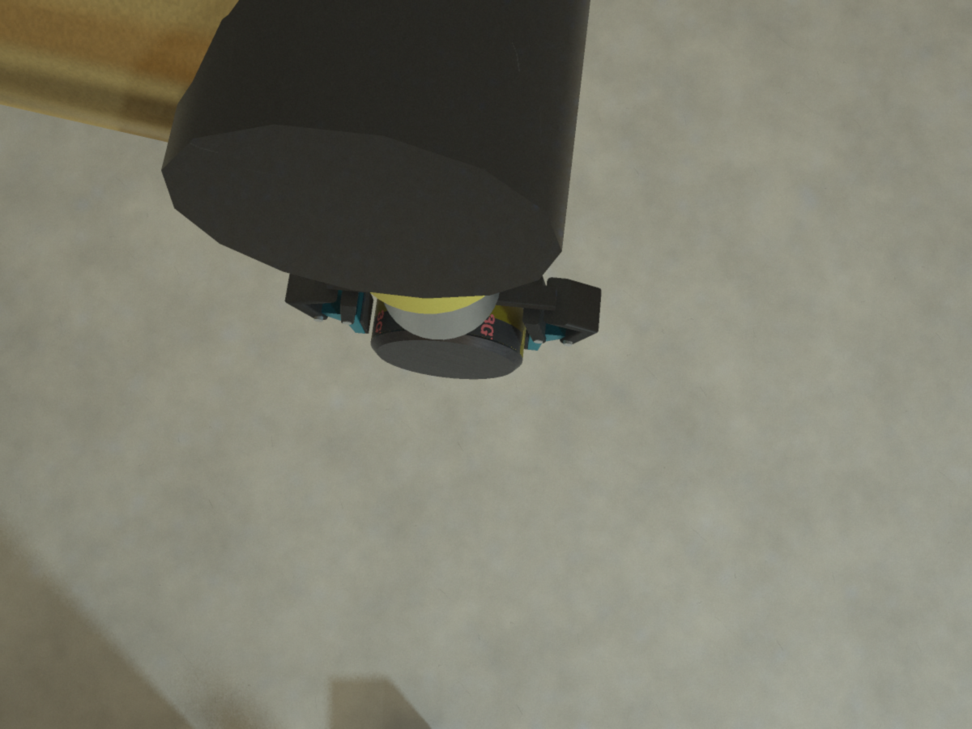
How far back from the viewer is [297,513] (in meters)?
0.753

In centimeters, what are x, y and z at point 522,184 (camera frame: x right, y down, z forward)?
(0.8, -4.0, 19.6)

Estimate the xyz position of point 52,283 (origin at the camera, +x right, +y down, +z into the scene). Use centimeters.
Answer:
(-40.0, -7.4, 81.0)

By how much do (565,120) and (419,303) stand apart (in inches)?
5.17

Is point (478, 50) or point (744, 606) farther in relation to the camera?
point (744, 606)

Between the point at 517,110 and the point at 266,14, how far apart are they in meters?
0.058

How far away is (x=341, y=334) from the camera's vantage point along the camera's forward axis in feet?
2.605

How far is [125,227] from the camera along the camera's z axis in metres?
0.824

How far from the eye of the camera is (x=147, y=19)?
0.642 ft

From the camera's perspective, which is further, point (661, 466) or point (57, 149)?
point (57, 149)

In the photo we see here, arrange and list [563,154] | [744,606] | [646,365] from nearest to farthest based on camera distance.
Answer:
[563,154] → [744,606] → [646,365]

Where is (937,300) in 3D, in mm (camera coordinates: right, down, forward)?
(410, -58, 796)

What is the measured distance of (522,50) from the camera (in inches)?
7.85

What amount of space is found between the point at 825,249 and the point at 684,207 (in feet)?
0.441

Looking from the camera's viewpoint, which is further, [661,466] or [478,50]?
[661,466]

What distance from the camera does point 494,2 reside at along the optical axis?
19.5 cm

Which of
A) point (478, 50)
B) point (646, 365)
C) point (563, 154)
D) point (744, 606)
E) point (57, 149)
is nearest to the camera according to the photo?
point (478, 50)

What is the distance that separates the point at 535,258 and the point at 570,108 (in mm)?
39

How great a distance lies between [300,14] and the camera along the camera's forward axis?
0.185 meters

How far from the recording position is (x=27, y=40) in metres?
0.197

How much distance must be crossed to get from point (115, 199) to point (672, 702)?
0.671 m

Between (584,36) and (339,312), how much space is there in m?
0.244

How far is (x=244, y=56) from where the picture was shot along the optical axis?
189 mm
